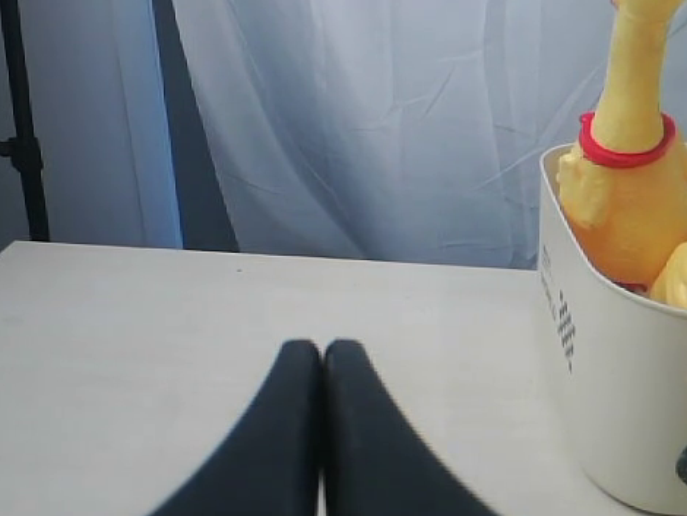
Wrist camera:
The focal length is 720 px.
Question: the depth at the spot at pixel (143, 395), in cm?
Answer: 52.3

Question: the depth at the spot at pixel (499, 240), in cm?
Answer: 83.5

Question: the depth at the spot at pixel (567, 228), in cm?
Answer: 43.7

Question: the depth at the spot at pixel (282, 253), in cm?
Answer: 104.4

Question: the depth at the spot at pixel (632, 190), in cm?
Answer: 43.3

